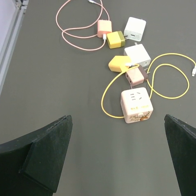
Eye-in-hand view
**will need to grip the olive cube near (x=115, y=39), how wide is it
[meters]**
0.049m.

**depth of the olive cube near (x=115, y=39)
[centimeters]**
44.2cm.

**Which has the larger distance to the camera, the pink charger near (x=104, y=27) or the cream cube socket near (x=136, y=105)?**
The pink charger.

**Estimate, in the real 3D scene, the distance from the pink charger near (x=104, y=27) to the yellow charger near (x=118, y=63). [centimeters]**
13.6cm.

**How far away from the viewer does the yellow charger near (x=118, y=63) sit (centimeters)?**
39.6cm.

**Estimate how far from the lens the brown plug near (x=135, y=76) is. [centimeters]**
39.4cm.

